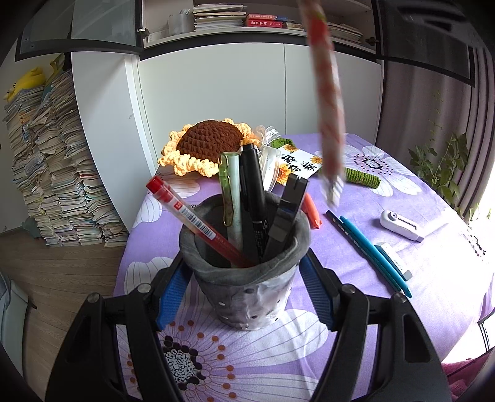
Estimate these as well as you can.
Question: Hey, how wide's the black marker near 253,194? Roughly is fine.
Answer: Approximately 1 cm.

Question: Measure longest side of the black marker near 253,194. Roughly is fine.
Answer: It's 7 cm long.

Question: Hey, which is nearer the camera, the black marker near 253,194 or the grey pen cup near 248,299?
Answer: Going with the grey pen cup.

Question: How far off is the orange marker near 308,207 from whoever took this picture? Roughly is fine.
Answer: Approximately 25 cm.

